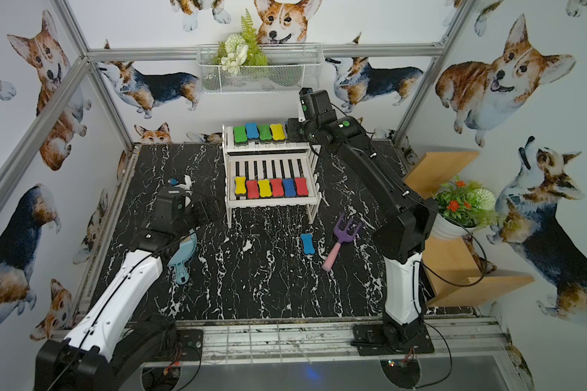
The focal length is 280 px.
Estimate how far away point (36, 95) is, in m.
0.74
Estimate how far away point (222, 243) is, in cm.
94.5
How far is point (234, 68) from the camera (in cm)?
83.5
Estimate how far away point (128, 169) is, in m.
1.19
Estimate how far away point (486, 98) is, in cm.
82.4
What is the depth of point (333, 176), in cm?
112.9
